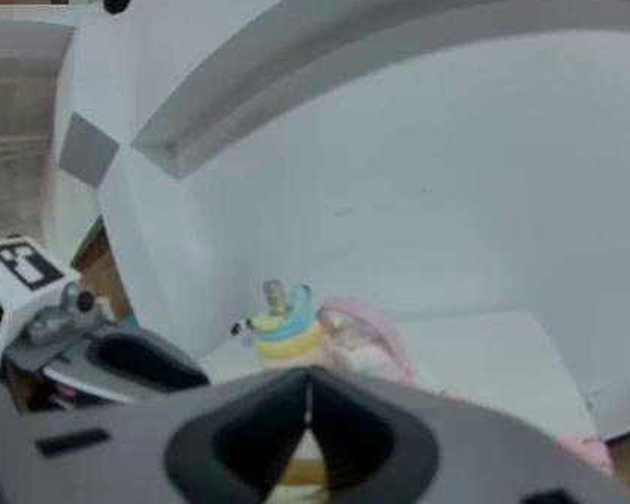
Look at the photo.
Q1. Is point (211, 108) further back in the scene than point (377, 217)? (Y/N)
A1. Y

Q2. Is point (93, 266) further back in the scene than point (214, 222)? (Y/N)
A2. Y

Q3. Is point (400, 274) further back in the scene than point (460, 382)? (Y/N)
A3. Y

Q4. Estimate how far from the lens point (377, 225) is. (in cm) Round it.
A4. 50

